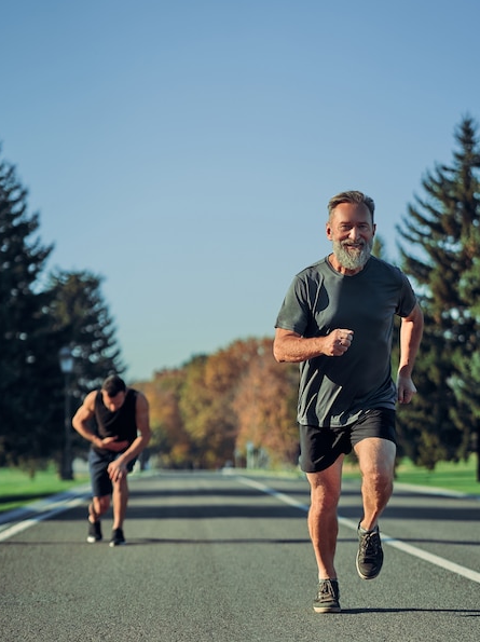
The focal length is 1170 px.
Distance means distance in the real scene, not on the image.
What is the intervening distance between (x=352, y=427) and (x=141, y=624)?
1.66m

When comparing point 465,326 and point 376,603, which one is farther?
point 465,326

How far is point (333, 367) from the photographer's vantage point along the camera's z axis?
22.1 feet

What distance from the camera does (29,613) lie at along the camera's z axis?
284 inches

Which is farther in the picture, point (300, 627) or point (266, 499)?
point (266, 499)

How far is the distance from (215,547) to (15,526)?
4.45 metres

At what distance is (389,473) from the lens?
6638 mm

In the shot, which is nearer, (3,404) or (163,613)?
(163,613)

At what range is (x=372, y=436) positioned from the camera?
21.8 ft

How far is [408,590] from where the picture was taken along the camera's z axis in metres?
8.08

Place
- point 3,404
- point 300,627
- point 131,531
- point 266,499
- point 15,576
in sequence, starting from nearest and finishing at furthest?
1. point 300,627
2. point 15,576
3. point 131,531
4. point 266,499
5. point 3,404

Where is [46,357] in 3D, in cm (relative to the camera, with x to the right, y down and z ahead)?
(-840, 160, 5075)

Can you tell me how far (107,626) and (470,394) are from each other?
34591mm

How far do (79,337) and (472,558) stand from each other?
152 feet

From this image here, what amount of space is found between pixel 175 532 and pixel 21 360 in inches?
1392

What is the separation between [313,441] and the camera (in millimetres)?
6803

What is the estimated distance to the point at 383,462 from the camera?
659 cm

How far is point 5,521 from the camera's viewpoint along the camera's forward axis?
16511 mm

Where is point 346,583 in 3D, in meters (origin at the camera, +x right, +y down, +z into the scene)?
(0.79, 1.94, 8.61)

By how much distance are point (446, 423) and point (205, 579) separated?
125 ft

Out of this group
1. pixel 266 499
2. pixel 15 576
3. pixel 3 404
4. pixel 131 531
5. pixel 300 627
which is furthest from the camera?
pixel 3 404

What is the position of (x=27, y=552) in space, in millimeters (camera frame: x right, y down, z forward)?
(-2060, 2248, 11300)

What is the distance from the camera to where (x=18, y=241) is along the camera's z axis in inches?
1994
